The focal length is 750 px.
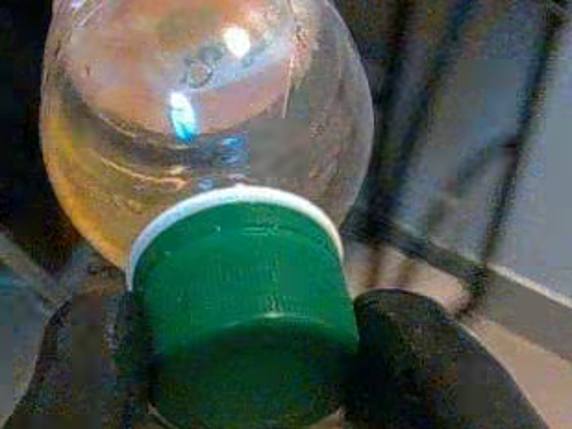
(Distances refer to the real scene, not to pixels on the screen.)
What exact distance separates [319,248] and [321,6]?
0.182 ft

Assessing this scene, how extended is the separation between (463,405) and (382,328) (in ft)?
0.057

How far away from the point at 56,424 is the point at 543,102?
1.114m

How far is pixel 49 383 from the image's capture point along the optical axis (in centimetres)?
7.1

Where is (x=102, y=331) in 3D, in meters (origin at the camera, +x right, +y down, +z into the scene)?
(-0.020, 0.013, 0.080)

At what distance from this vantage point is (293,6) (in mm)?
130

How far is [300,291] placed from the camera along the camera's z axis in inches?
3.48

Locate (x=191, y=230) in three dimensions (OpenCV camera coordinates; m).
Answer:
(-0.012, 0.002, 0.096)

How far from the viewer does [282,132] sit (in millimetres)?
121

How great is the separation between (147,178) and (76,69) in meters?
0.025

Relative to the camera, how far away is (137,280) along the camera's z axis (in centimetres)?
9.9

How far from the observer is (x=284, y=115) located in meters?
0.122

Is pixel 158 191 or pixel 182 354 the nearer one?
pixel 182 354

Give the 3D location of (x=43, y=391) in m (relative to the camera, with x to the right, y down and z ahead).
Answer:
(-0.024, 0.017, 0.071)

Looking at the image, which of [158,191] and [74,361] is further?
[158,191]

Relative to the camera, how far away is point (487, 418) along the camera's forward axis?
70 millimetres

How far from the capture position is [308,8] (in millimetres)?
132

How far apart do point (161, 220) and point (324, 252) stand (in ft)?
0.074

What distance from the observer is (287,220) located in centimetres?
9.7
